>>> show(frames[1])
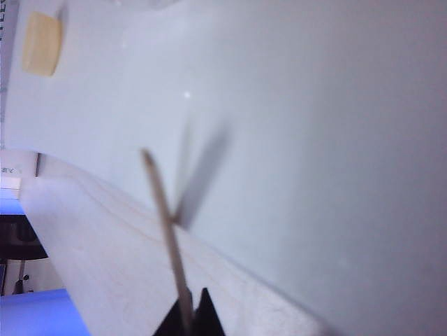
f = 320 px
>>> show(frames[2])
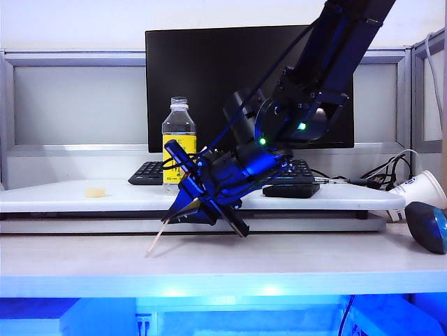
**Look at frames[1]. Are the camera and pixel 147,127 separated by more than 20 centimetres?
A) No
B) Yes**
A) No

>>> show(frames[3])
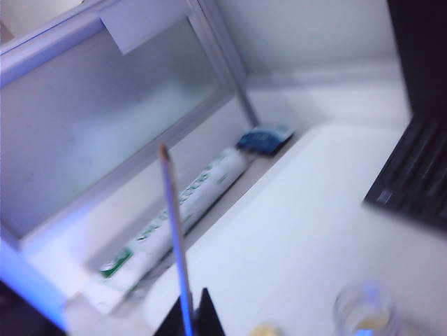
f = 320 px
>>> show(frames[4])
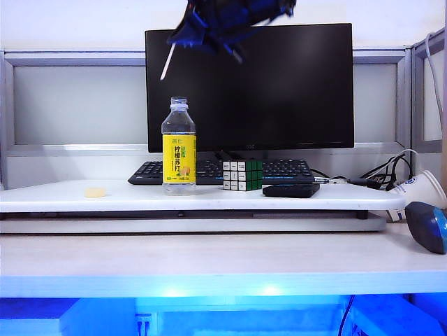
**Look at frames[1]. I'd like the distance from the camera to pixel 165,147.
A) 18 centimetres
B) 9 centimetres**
B) 9 centimetres

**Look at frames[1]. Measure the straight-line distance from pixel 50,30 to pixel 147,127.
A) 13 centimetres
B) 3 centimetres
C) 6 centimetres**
A) 13 centimetres

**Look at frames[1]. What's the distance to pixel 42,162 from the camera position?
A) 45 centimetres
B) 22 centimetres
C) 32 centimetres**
A) 45 centimetres

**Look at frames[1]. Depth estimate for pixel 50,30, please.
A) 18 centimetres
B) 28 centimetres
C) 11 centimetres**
A) 18 centimetres

